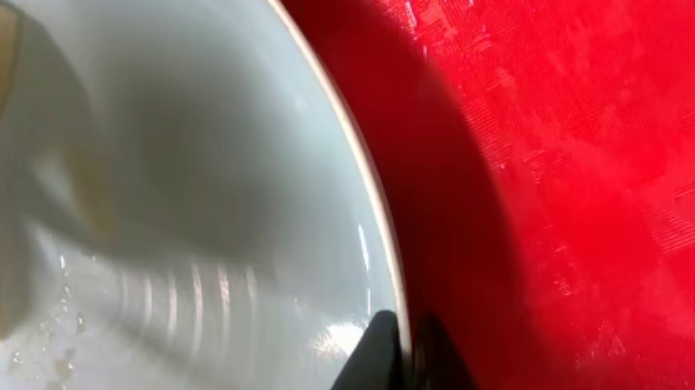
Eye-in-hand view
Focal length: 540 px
Q1. Gripper aimed at the white plate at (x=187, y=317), within 1 in? Yes or no?
A1. No

Q2. Report the distance the white plate lies ahead of the fingertips along the gripper's heading.
A2. 0.7 in

